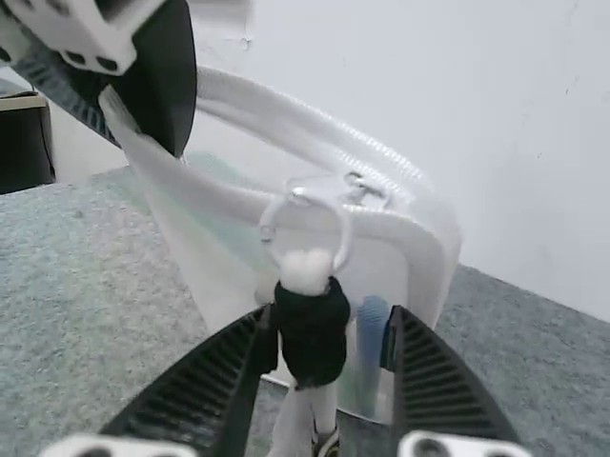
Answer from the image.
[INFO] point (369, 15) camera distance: 45.1 centimeters
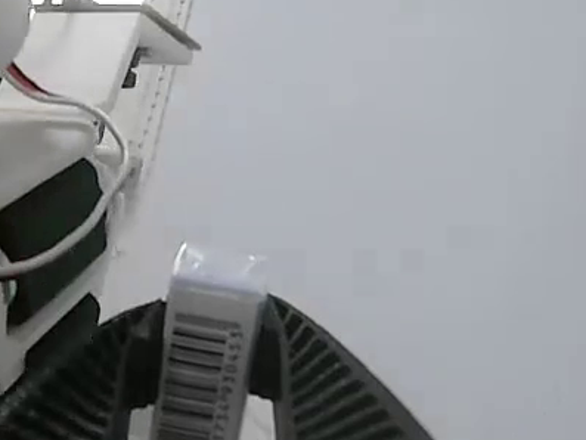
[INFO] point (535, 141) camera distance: 47.6 centimeters
